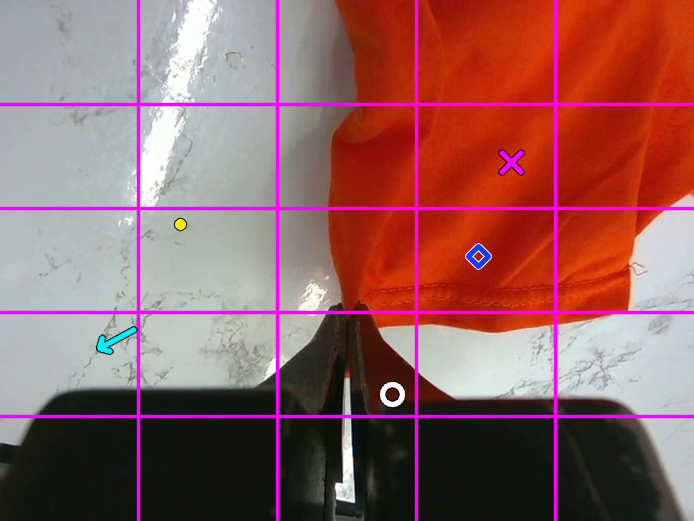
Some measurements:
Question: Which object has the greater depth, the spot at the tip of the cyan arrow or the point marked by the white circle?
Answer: the spot at the tip of the cyan arrow

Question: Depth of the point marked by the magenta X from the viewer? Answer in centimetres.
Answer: 15 centimeters

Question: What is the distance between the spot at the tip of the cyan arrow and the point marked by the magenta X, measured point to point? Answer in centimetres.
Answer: 17 centimeters

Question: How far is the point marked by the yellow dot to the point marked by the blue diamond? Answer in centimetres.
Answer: 11 centimeters

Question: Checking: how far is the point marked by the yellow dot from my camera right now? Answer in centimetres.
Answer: 15 centimeters

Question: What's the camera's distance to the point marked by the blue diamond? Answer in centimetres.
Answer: 17 centimeters

